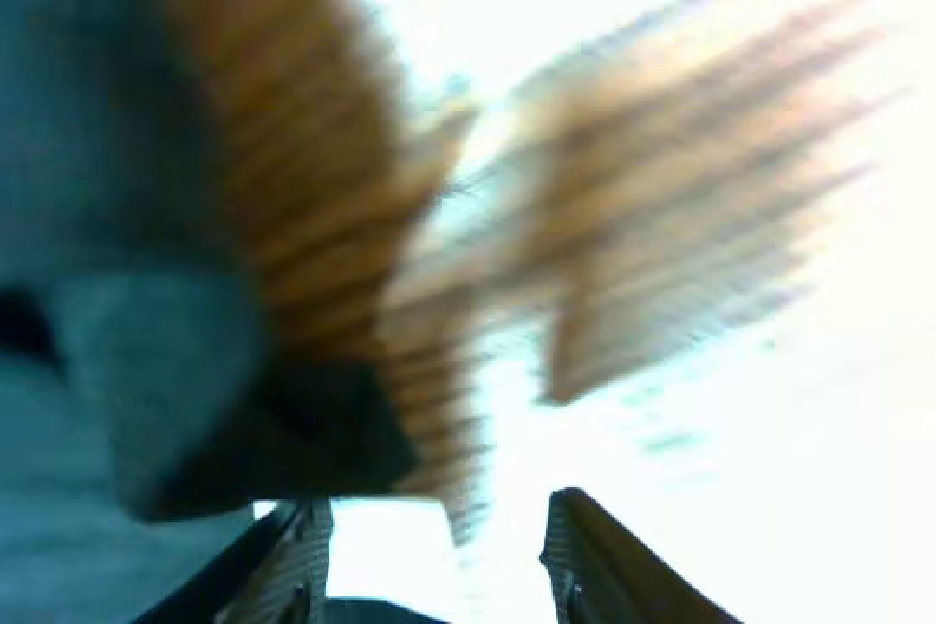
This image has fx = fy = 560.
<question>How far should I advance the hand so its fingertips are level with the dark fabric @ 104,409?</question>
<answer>About 3.4 cm, forward only.</answer>
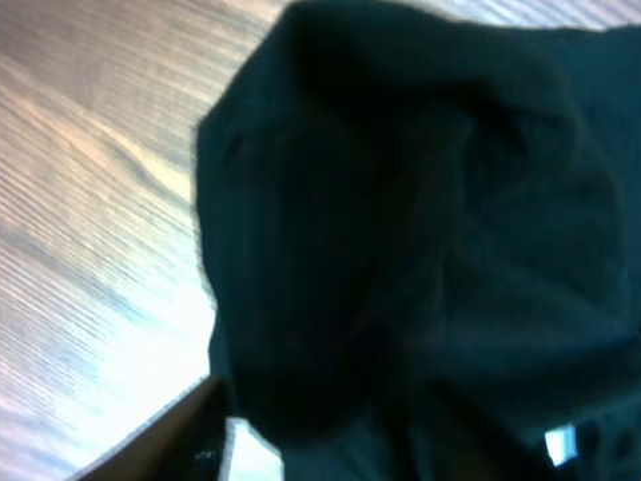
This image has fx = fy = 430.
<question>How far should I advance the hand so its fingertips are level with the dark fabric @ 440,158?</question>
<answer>About 11.1 cm, forward only.</answer>
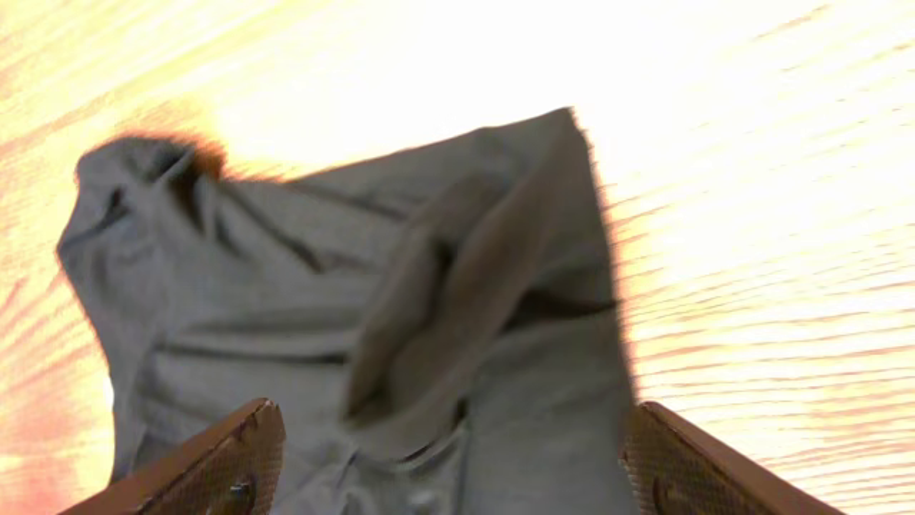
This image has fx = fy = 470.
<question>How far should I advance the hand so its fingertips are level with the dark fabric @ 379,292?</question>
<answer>About 14.5 cm, forward only.</answer>
